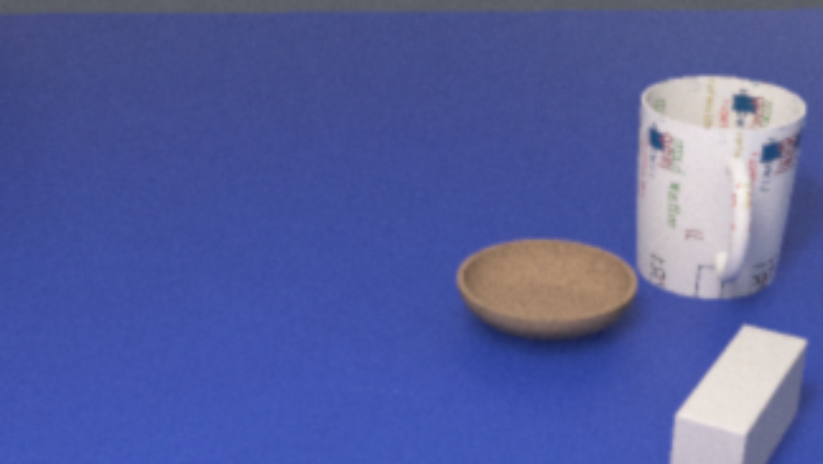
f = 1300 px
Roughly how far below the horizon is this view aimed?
25°
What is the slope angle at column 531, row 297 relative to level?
1°
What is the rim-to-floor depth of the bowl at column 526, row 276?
20 millimeters
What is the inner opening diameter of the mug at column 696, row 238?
87 millimeters
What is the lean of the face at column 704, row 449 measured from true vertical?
0°
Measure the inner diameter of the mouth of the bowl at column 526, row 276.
91 millimeters
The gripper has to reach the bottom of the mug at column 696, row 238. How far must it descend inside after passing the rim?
100 millimeters
